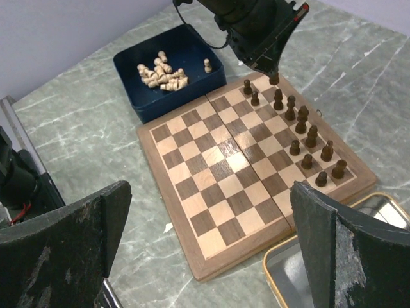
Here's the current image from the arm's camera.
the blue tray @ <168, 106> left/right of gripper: left
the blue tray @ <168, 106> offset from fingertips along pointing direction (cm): 31.2
